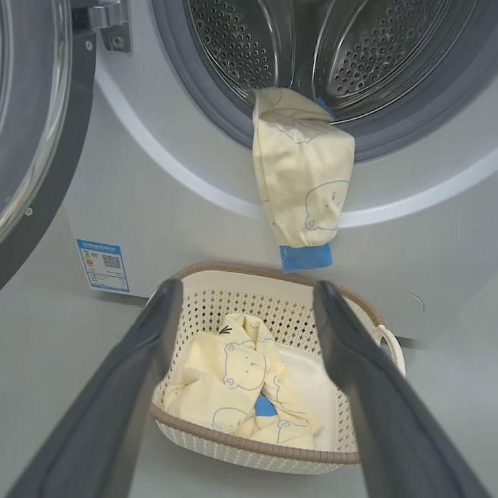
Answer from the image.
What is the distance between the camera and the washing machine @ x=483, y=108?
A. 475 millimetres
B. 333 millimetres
B
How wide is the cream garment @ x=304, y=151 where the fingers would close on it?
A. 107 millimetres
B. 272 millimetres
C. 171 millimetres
A
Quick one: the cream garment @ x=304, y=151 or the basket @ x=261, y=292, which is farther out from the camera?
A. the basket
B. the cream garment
A
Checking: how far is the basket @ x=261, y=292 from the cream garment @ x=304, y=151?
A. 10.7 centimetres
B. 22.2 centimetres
B
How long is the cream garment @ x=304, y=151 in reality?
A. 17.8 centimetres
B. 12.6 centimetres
A
